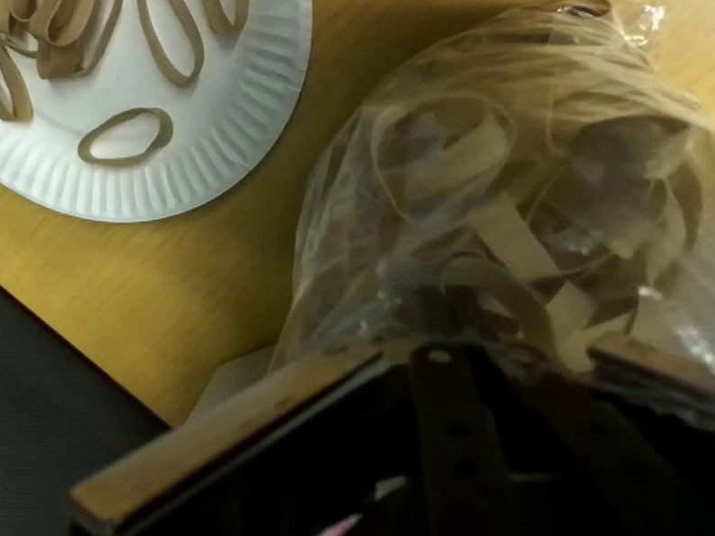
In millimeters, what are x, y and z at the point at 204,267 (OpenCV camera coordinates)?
(-92, -1, 390)

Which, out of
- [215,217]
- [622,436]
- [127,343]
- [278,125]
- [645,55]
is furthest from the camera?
[127,343]

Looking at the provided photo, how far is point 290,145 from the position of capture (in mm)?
349

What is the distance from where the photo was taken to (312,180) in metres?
0.35

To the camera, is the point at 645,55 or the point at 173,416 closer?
the point at 645,55

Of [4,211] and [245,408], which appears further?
[4,211]

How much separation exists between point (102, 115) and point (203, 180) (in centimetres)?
6.5

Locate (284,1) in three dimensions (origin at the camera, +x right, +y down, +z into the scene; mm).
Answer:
(-35, -125, 307)

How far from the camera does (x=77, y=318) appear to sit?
1.379ft

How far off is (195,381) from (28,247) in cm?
13.4

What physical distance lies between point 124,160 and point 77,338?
0.450ft

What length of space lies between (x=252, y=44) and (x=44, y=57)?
0.11m

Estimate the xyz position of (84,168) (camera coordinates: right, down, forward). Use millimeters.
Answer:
(-153, -56, 364)

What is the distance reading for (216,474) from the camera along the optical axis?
0.307 ft

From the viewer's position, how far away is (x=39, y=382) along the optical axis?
0.44 m

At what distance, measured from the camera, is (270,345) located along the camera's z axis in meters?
0.41

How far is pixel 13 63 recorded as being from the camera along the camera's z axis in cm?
34.4

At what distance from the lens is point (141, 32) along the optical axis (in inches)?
12.98

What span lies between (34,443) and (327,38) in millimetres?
315

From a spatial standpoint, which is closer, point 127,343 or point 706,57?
point 706,57

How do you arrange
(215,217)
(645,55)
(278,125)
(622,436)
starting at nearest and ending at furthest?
(622,436)
(645,55)
(278,125)
(215,217)

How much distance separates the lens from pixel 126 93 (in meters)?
0.34

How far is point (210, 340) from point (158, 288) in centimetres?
4.6
